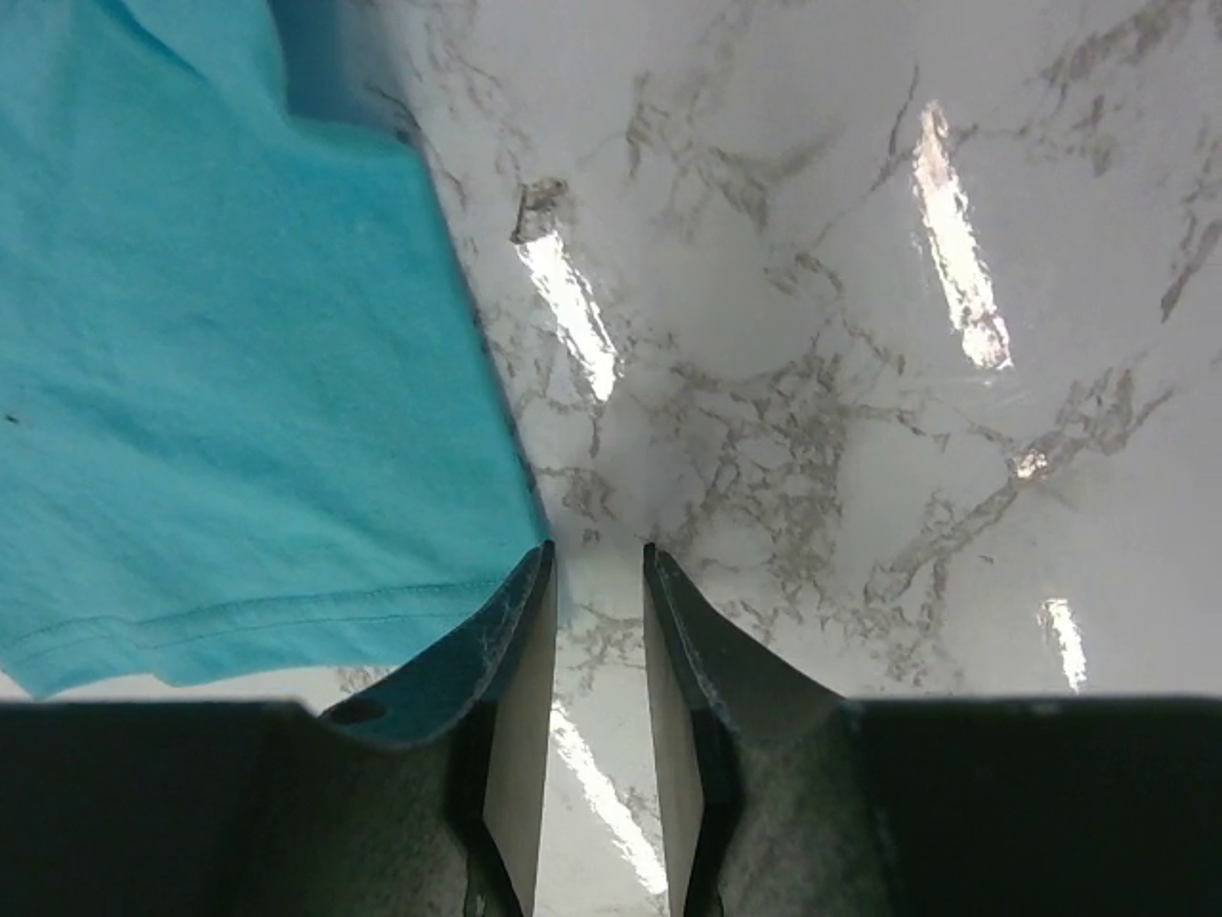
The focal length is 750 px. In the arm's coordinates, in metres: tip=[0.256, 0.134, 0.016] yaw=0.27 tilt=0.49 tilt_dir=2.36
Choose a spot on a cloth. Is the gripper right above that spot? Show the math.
Cloth: at (260, 469)
Spot straight below the gripper: (604, 550)
Offset right in the picture ≈ -0.077 m
Offset up in the picture ≈ 0.011 m
Picture right, in the arm's axes = (cos(yaw), sin(yaw)) = (cos(0.27), sin(0.27)) = (0.964, 0.267)
Picture up, in the arm's axes = (-sin(yaw), cos(yaw)) = (-0.267, 0.964)
Move = offset right · picture right + offset up · picture up = -0.077 · (0.964, 0.267) + 0.011 · (-0.267, 0.964) = (-0.077, -0.010) m
Target = tip + move = (0.256, 0.134) + (-0.077, -0.010) = (0.179, 0.124) m
Length of the move = √((-0.077)² + (-0.010)²) = 0.078 m
Lined up (within 0.02 m)? 0.078 ≥ 0.02, so no
